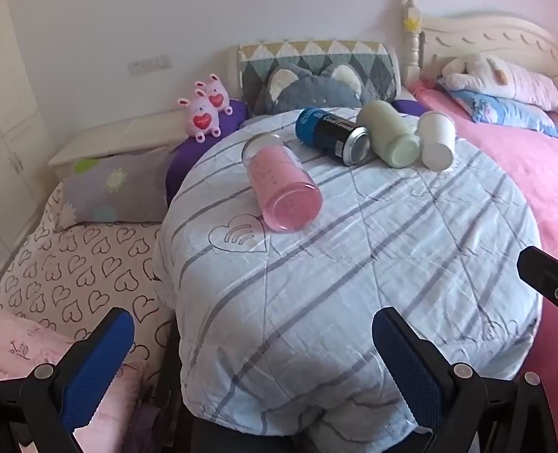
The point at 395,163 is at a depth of 0.402m.
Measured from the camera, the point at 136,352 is 0.643m away.
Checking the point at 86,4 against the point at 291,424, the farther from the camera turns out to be the point at 86,4.
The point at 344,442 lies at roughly 0.273m from the camera.
